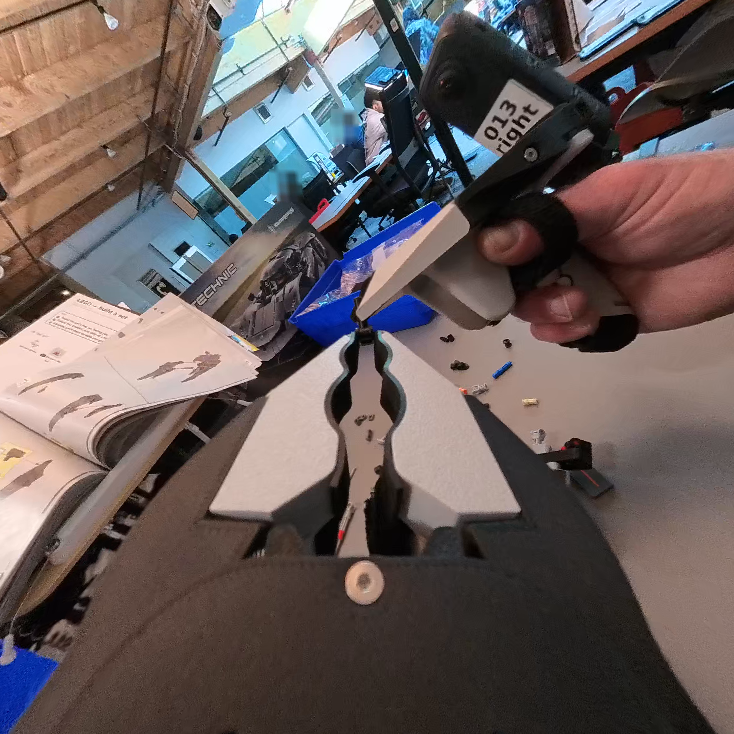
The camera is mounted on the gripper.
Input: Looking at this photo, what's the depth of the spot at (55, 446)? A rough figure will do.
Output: 0.35 m
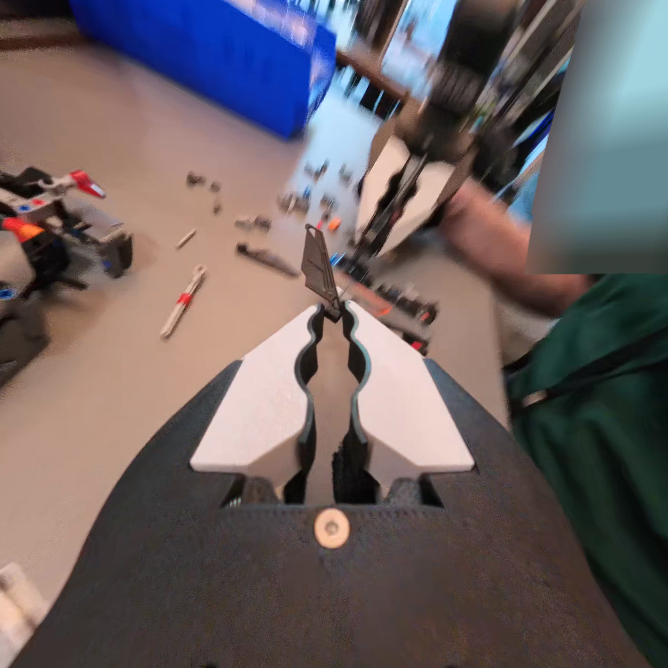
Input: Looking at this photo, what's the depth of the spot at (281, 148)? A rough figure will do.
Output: 0.38 m
